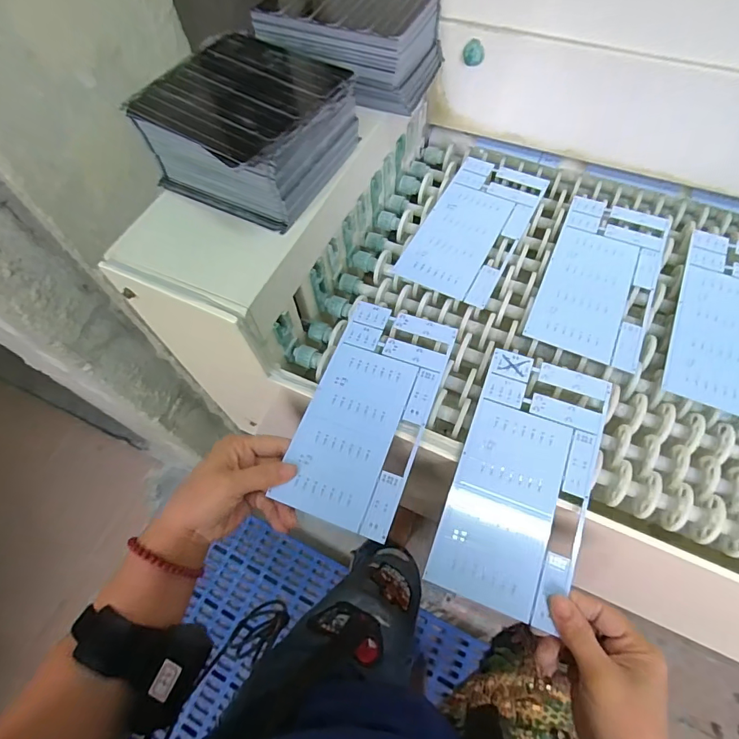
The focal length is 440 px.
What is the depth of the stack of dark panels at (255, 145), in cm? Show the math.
Edges: (145, 86), (344, 163)
True size ≈ 19.3 cm
Size in pixels = √((344 - 145)² + (163 - 86)²) = 213 px
Distance = focal length × true size / size in pixels = 440 × 19.3 / 213 = 39.9 cm
